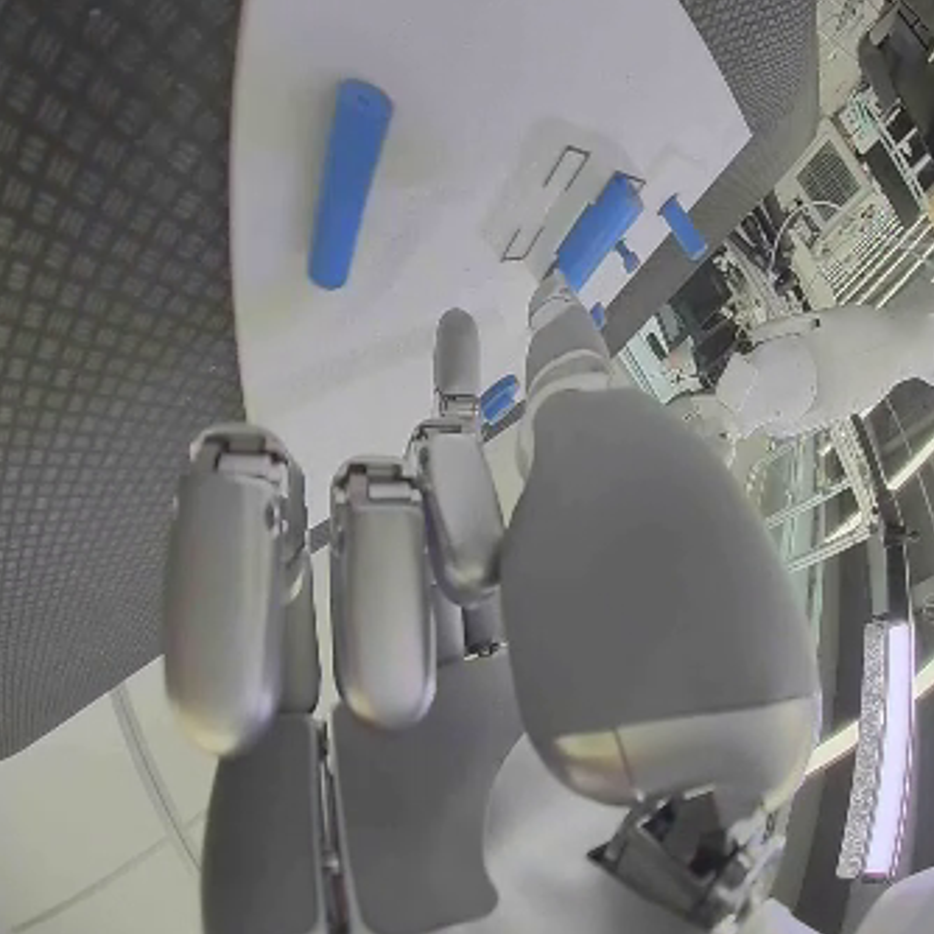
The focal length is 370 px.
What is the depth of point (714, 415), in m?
0.401
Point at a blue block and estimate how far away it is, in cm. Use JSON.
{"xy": [362, 116], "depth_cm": 7.0}
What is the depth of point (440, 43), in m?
0.079
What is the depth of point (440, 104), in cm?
9.6
